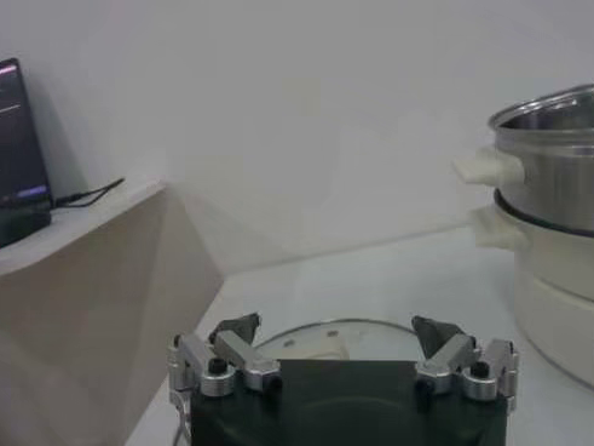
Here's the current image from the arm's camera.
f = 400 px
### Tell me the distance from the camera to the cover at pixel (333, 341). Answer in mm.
Estimated at 487 mm.

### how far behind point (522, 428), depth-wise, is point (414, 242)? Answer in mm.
About 374 mm further away.

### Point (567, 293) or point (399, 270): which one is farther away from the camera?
Point (399, 270) is deeper.

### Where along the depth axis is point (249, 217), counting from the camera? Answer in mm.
750 mm from the camera.

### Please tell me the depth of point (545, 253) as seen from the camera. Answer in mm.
Close to 312 mm.

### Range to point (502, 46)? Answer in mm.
Looks like 606 mm.

